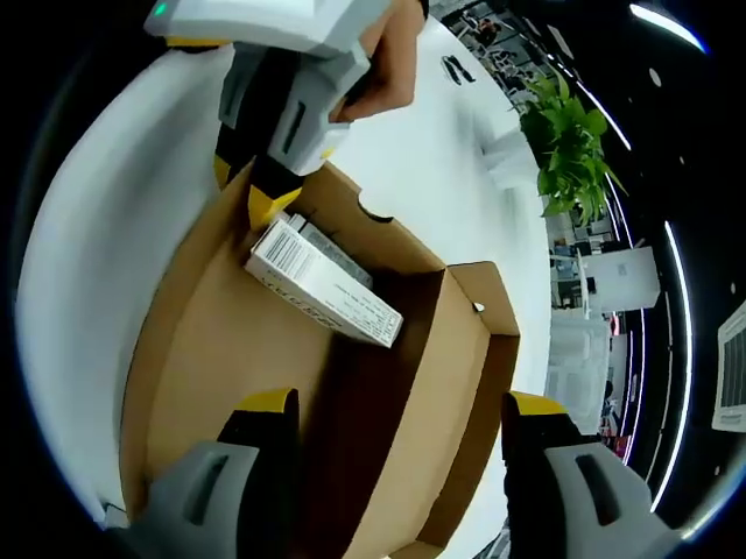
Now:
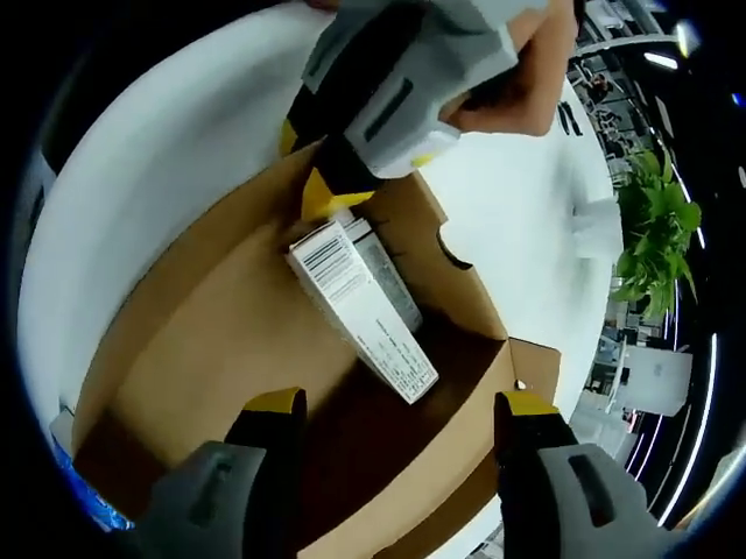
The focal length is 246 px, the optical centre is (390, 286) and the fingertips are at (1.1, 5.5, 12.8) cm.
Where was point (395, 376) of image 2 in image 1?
[367, 325]
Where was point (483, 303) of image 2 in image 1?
[412, 244]
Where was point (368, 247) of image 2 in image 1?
[310, 234]
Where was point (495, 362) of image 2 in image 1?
[444, 291]
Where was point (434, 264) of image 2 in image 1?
[363, 229]
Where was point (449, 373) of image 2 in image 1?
[411, 315]
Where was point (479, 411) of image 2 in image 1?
[449, 339]
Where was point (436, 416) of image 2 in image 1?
[411, 360]
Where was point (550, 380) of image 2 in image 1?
[500, 294]
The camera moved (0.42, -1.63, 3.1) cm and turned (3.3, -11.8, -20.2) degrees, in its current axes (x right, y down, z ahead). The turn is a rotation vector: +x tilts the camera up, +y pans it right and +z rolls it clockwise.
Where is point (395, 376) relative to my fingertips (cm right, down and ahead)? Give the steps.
In image 1: (367, 325)
Lens distortion: too large to triangulate
Depth by eye ≈ 13.6 cm
Right of the camera ≈ 0.3 cm
Down from the camera ≈ 5.2 cm
Offset = (right, down, depth) - fingertips = (0.3, 5.2, 13.6) - (1.1, 5.5, 12.8) = (-0.8, -0.3, 0.8) cm
Is that point where the fingertips would close? maybe
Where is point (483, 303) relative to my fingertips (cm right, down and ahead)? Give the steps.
In image 1: (412, 244)
Lens distortion: small
Without the rotation = (412, 244) rotated by (-3.3, 11.8, 20.2) degrees = (475, 276)
Shift in y = 276 - 303 = -27 px
Pixels from centre = 276 - 286 = -10 px
Depth = (focal length · move down - pixels from centre · move ahead) / shift = (246 · (-1.63) - (-10) · 3.1) / (-27) = (-400.98 - (-31)) / (-27) = -369.98 / (-27) = 13.7 cm
Right of the camera ≈ 5.4 cm
Down from the camera ≈ 1.0 cm
Offset = (right, down, depth) - fingertips = (5.4, 1.0, 13.7) - (1.1, 5.5, 12.8) = (4.3, -4.5, 0.9) cm
Is that point where the fingertips would close? no
